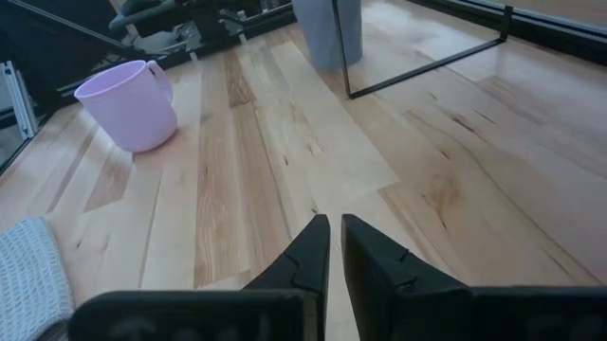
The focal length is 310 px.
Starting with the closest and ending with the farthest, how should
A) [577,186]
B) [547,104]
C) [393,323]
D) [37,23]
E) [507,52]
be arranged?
1. [393,323]
2. [577,186]
3. [547,104]
4. [507,52]
5. [37,23]

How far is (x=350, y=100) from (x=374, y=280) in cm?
30.5

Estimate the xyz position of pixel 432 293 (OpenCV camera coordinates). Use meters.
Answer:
(0.022, 0.020, 0.052)

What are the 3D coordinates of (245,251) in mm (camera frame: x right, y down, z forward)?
(-45, 61, 235)

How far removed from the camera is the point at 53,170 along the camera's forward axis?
42.7 cm

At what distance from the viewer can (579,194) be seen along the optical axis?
0.197 meters

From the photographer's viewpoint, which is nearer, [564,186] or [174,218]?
[564,186]

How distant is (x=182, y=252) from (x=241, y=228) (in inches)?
2.03

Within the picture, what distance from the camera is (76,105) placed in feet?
2.041

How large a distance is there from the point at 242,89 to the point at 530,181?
0.377m

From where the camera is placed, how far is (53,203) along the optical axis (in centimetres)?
36.2

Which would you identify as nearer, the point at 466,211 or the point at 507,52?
the point at 466,211

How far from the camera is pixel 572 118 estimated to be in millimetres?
247

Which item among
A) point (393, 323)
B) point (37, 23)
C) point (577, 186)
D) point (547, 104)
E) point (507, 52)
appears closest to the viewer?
point (393, 323)

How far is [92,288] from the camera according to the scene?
24.7 centimetres

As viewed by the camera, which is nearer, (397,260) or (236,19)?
(397,260)

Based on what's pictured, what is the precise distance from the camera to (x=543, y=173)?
0.707 feet

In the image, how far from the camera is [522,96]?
0.284 metres

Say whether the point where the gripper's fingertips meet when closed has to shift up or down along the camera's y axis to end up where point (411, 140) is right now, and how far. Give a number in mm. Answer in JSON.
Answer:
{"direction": "up", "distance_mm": 47}

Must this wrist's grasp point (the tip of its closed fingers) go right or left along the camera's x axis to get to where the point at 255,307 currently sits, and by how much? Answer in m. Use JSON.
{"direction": "left", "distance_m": 0.016}

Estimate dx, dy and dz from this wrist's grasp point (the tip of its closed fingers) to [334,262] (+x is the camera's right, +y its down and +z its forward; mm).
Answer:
(10, 43, 99)

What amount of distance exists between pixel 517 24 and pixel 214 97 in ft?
1.345

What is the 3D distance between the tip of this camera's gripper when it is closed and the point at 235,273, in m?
0.140

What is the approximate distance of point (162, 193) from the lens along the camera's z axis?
320 millimetres

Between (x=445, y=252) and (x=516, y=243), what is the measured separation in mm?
41

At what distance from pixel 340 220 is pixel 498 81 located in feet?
0.741

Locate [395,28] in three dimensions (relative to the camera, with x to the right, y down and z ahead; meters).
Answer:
(0.143, -0.224, 0.477)
